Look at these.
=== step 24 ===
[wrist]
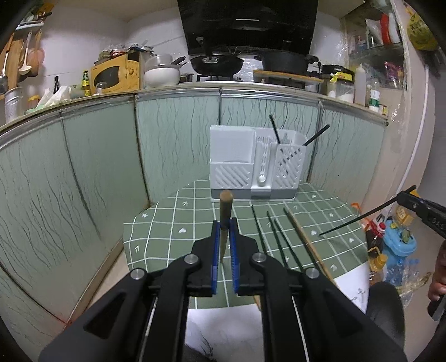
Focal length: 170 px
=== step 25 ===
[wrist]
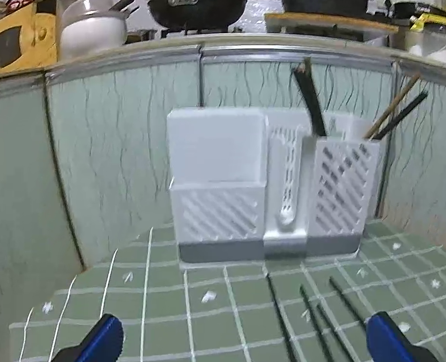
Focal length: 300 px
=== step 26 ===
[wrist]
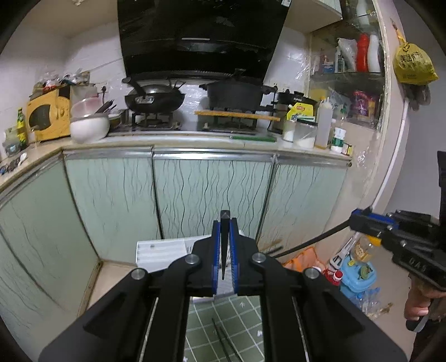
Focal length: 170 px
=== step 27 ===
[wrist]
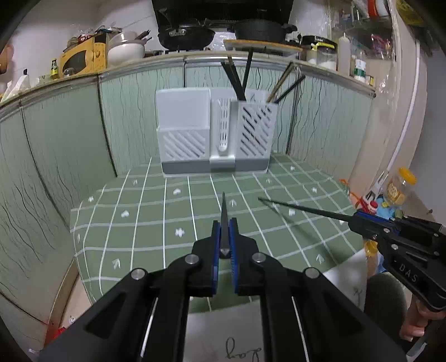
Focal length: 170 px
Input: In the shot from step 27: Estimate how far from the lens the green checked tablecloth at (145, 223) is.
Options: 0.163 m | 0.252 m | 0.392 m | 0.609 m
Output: 0.252 m
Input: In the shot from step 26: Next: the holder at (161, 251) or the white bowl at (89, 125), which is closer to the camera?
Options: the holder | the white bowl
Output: the holder
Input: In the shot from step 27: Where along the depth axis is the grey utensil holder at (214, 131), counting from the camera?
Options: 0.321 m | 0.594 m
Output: 0.321 m
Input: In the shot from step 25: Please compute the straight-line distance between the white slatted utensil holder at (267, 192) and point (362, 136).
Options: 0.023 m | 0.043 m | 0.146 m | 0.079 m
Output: 0.146 m
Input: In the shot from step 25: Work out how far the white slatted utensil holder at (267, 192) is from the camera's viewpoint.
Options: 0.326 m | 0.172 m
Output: 0.326 m
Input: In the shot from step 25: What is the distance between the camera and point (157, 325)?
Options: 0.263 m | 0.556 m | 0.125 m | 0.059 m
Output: 0.263 m
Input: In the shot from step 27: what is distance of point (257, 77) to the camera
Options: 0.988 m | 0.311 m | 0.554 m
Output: 0.554 m
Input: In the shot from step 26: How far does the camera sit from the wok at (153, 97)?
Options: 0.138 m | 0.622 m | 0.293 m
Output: 0.622 m
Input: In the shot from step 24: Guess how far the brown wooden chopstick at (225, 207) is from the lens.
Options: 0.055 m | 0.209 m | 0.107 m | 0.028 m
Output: 0.107 m
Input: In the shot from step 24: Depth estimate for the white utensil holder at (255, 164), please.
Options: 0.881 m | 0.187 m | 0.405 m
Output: 0.405 m
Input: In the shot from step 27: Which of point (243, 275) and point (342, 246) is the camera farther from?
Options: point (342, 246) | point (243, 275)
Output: point (342, 246)
